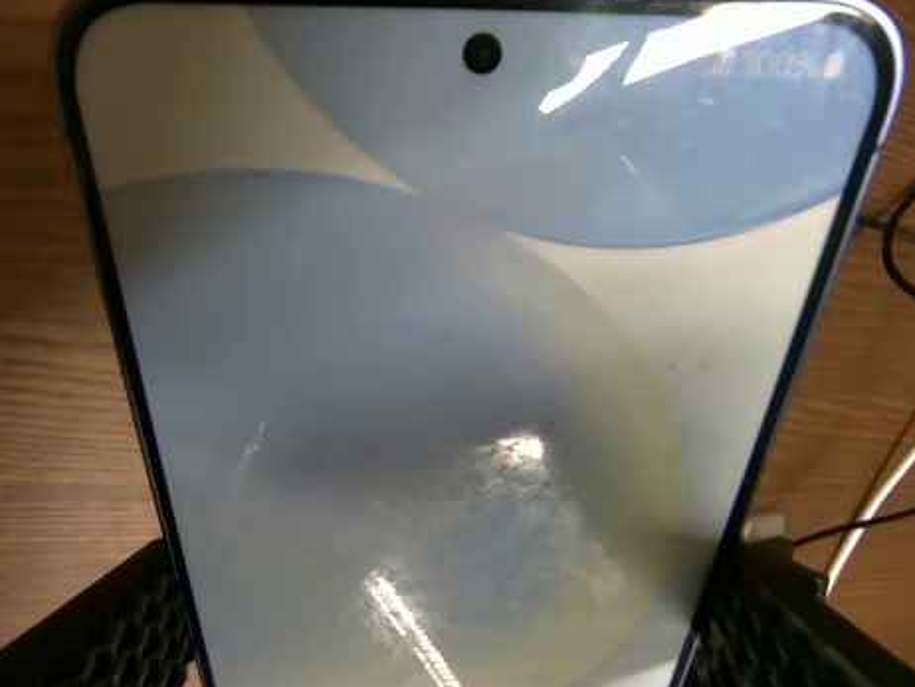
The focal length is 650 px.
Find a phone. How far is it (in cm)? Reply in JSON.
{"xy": [470, 210], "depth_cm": 6.5}
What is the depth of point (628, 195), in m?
0.06
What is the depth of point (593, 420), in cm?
7.7
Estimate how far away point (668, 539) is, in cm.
8.5
